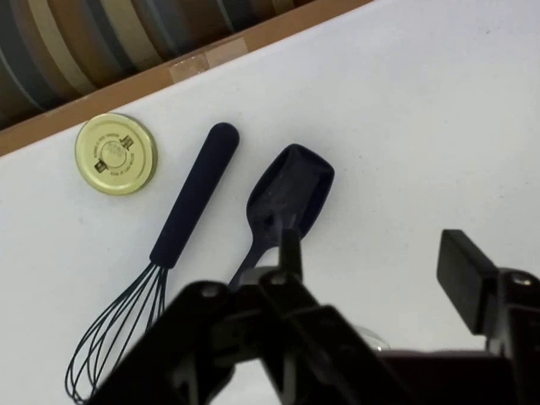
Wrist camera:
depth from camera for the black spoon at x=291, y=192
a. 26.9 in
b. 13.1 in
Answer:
b. 13.1 in
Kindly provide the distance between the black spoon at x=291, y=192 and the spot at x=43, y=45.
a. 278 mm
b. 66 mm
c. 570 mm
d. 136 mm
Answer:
a. 278 mm
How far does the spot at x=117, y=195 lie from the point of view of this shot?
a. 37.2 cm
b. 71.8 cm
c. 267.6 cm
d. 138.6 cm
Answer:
a. 37.2 cm
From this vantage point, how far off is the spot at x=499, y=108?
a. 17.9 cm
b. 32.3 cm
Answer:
b. 32.3 cm
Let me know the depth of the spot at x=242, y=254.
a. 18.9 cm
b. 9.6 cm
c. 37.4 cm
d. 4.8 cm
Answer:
c. 37.4 cm
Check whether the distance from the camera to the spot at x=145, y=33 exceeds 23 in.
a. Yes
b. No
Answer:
b. No
